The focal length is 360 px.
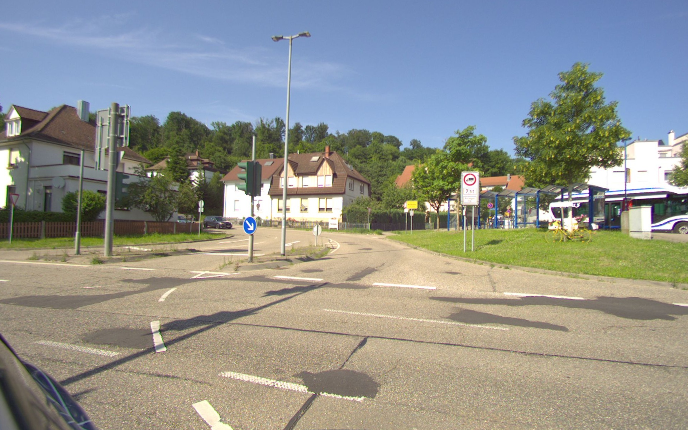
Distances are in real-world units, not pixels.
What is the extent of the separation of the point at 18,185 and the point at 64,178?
5976mm

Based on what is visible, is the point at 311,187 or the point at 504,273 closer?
the point at 504,273

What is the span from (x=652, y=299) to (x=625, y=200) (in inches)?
793

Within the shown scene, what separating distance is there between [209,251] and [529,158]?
18464mm

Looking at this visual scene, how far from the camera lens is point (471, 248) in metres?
18.1

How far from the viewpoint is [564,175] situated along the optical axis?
18622 mm

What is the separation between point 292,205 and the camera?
50704 mm

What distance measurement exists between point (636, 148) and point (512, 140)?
127 ft

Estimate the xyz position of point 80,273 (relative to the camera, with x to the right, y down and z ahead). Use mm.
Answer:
(-7917, 1795, 10978)

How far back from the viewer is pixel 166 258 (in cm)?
1610

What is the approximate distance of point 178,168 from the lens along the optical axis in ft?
201

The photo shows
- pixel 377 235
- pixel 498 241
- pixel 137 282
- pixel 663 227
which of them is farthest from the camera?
pixel 377 235

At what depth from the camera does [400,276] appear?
10667 millimetres

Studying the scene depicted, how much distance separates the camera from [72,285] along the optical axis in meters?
8.98

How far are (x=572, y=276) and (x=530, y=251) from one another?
471cm

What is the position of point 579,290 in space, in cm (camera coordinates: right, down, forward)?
(565, 175, 838)

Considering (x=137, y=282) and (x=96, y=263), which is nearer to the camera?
(x=137, y=282)

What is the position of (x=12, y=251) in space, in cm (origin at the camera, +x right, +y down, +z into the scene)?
(-1754, 197, 1924)

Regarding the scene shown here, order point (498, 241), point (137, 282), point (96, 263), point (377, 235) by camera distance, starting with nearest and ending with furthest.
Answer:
point (137, 282) < point (96, 263) < point (498, 241) < point (377, 235)

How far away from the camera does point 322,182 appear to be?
4919 centimetres

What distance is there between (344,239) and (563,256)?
21.2 meters

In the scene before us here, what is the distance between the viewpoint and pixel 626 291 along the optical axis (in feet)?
26.8
